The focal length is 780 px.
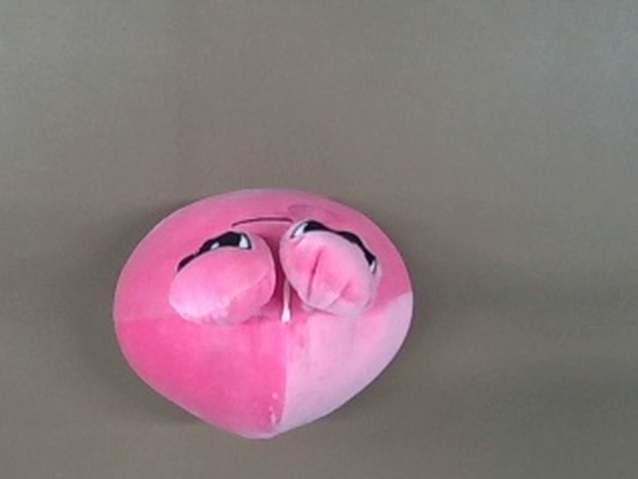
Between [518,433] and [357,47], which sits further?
[518,433]

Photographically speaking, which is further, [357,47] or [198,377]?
[357,47]

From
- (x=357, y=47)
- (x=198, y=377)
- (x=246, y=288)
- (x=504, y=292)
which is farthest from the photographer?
(x=504, y=292)

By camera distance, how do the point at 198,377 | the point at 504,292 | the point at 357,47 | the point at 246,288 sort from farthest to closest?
the point at 504,292 > the point at 357,47 > the point at 198,377 > the point at 246,288

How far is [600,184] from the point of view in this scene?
580mm

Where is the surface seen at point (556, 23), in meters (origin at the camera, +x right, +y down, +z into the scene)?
(0.159, -0.147, 0.559)

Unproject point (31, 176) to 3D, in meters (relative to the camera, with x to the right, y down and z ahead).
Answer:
(-0.202, -0.045, 0.530)

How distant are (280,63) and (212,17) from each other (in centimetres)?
5.6

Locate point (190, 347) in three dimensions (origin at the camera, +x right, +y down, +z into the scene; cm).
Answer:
(-7.2, 6.0, 43.0)

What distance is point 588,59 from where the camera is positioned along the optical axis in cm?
56.6

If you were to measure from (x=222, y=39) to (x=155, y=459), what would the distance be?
0.31 metres

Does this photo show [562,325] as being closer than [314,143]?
No

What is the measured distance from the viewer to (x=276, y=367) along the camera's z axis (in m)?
0.43

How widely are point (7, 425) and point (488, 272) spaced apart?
0.37 meters

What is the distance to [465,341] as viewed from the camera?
587 millimetres

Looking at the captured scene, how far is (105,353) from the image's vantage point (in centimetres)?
55.5

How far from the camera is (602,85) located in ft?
1.87

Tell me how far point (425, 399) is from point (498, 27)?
26.9cm

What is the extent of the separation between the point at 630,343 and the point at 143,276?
0.37 meters

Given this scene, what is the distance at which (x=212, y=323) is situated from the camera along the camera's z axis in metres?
0.39

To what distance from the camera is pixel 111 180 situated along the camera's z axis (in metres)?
0.54

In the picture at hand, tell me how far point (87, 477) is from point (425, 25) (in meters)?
0.41

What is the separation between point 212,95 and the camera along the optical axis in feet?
1.76
